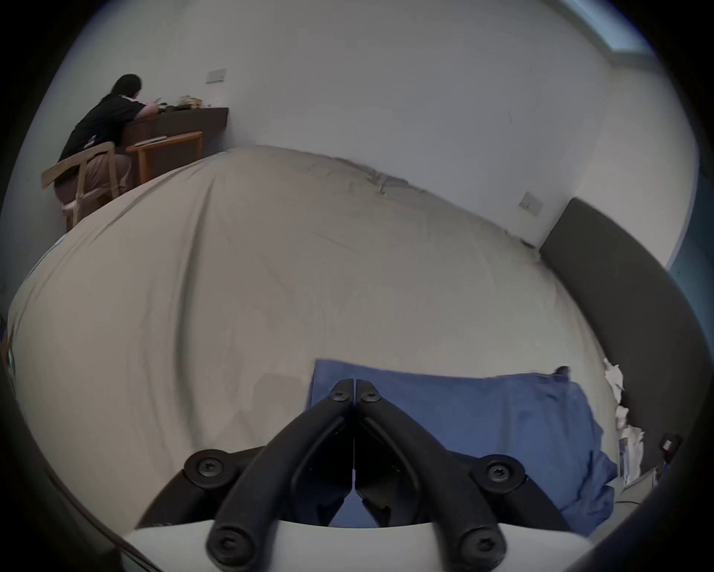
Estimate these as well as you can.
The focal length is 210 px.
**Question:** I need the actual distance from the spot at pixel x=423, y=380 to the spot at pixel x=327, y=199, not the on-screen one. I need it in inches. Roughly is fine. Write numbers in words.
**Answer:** twenty-one inches

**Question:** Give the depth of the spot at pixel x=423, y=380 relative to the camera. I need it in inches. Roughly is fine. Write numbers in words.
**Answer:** ten inches

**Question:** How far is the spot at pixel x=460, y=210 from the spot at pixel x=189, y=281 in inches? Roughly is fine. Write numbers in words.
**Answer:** forty-six inches

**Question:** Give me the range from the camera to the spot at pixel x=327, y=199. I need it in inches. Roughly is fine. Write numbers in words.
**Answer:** twenty-three inches

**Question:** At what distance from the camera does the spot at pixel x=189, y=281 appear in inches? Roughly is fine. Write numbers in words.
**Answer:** ten inches

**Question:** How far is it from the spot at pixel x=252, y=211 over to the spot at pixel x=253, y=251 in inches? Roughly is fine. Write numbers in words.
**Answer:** six inches

